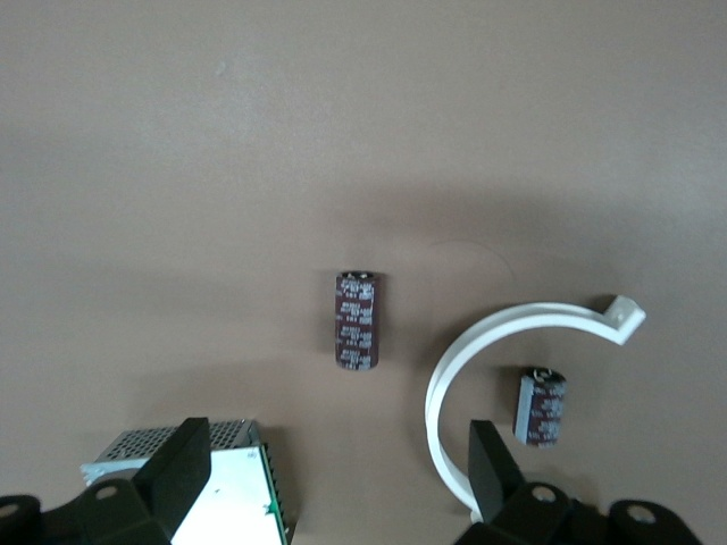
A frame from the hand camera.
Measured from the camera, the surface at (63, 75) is 28 centimetres away.
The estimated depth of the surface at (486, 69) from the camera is 27 centimetres.
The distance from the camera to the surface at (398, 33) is 27 centimetres.
